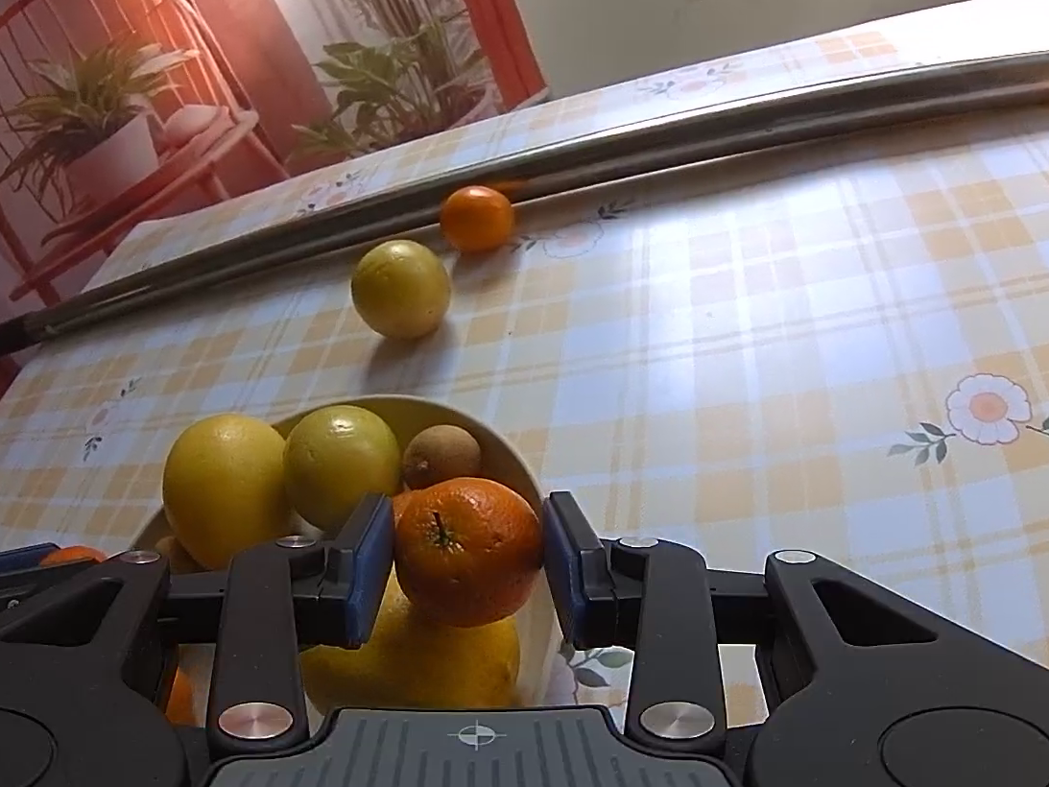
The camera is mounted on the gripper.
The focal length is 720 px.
If the wrist camera rolled 180 degrees about its lens axis, on which side of the tangerine seen at column 477, row 220 would the yellow fruit seen at column 221, row 488 appear, left or right?
Answer:
right
Which wording, farther from or closer to, turns 'the tangerine seen at column 477, row 220 is ___ the lens than the yellow fruit seen at column 221, row 488' into a correct statement?
Answer:
farther from
From the camera's view, the tangerine seen at column 477, row 220 is not on which side of the yellow fruit seen at column 221, row 488: right or left?
Answer:
left
After a quarter turn clockwise of the image, which of the tangerine seen at column 477, row 220 or the yellow fruit seen at column 221, row 488 lies closer to the right edge?
Answer:
the tangerine
